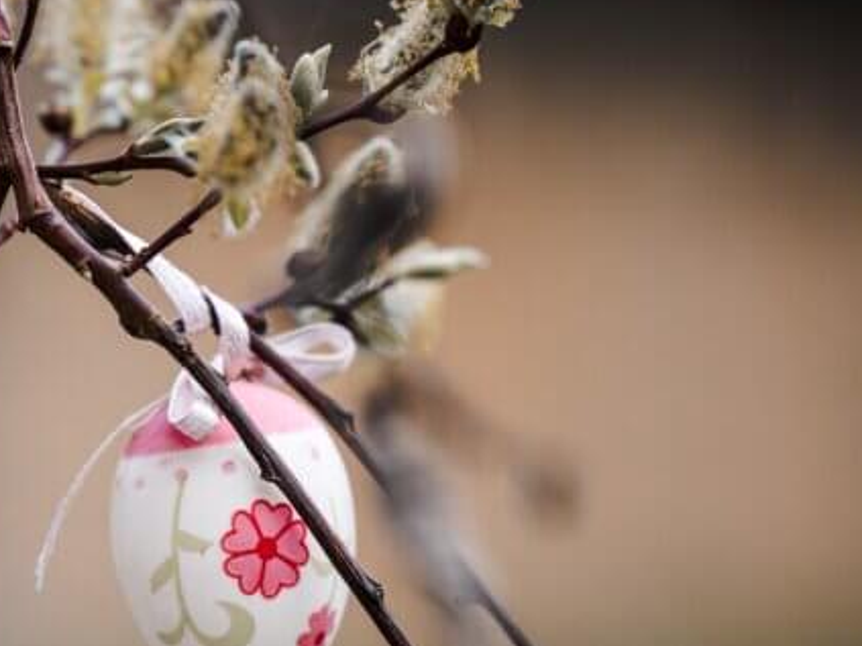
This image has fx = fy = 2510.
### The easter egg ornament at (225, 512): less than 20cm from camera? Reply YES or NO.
NO

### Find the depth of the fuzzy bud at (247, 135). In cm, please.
Around 38.8cm

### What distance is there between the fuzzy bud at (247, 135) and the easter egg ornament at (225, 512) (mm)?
Around 88mm

